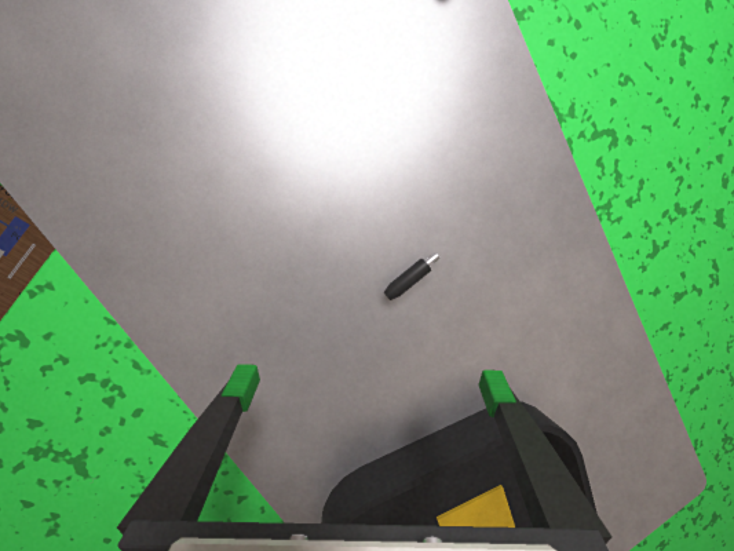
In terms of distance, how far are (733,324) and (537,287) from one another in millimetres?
212

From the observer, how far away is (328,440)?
22.9cm

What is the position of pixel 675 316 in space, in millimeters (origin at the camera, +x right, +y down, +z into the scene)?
(272, 36, 265)

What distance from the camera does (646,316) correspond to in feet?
0.854

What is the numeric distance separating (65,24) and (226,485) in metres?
0.298

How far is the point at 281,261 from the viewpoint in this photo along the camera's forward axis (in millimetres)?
205

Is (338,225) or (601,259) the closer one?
(338,225)

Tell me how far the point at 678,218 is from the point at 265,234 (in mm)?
333

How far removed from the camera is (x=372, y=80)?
7.80 inches

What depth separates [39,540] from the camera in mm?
206

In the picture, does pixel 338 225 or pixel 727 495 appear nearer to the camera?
pixel 338 225

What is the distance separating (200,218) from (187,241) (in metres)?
0.017

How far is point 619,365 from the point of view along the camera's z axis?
0.263 m

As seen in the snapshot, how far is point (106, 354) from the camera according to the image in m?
0.197

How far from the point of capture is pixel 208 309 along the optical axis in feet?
0.663

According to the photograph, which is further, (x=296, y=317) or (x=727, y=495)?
(x=727, y=495)

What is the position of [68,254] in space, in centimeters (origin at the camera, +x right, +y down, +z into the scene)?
(-17.7, -1.3, 18.5)

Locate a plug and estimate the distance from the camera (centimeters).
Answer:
(411, 277), 20.9 centimeters
